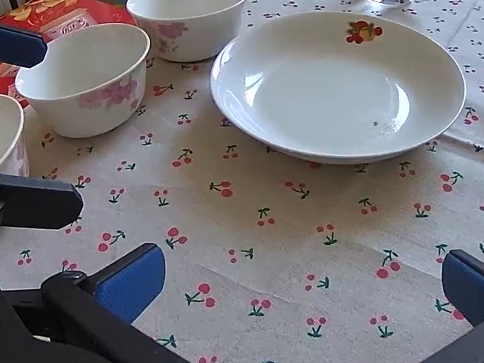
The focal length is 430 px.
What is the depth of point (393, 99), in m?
0.326
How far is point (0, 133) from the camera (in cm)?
24.7
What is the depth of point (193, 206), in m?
0.250
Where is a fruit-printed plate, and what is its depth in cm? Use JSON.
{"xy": [321, 86], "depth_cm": 33.9}
